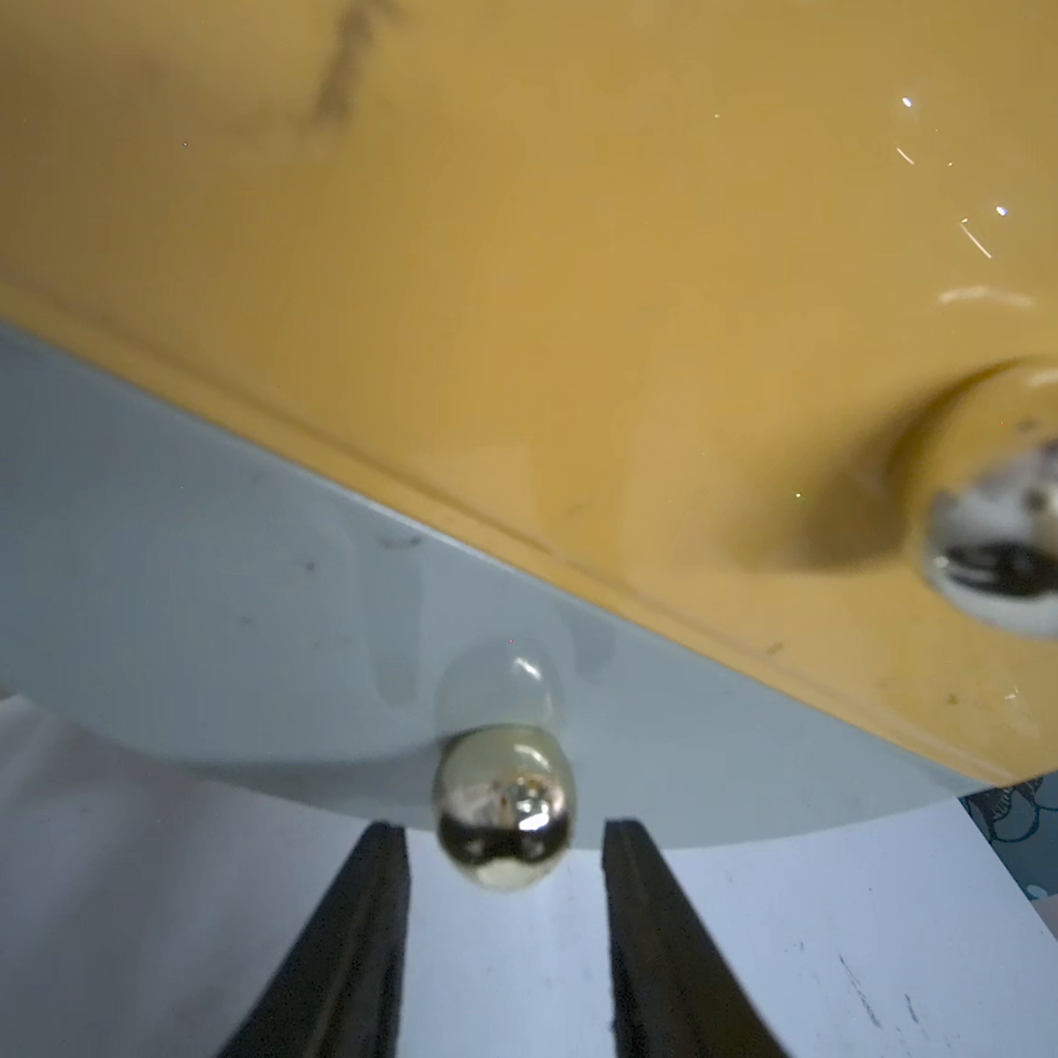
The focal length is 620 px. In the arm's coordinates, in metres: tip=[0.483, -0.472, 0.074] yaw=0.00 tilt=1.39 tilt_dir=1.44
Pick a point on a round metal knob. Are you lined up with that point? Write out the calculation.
Round metal knob: pixel (506, 789)
Going straight down, the gripper lands at: (510, 844)
Error right in the picture: about -0.009 m
Error up in the picture: about 0.001 m
Picture right, in the arm's axes = (cos(yaw), sin(yaw)) = (cos(0.00), sin(0.00)) = (1.000, 0.000)
Picture up, in the arm's axes = (-sin(yaw), cos(yaw)) = (0.000, 1.000)
Move = error right * picture right + error up * picture up = -0.009 * (1.000, 0.000) + 0.001 * (0.000, 1.000) = (-0.009, 0.001) m
New position = tip + move = (0.483, -0.472) + (-0.009, 0.001) = (0.474, -0.471) m
Distance to move = sqrt((-0.009)^2 + 0.001^2) = 0.009 m
Lined up (within 0.02 m)? 0.009 < 0.02, so yes
